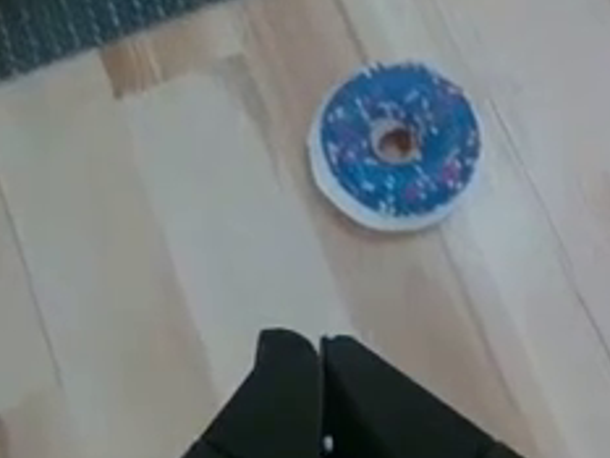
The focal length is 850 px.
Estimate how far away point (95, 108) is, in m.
0.272
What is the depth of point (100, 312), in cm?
25.9
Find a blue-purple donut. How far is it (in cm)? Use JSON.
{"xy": [399, 100], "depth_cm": 24.6}
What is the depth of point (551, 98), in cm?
25.9
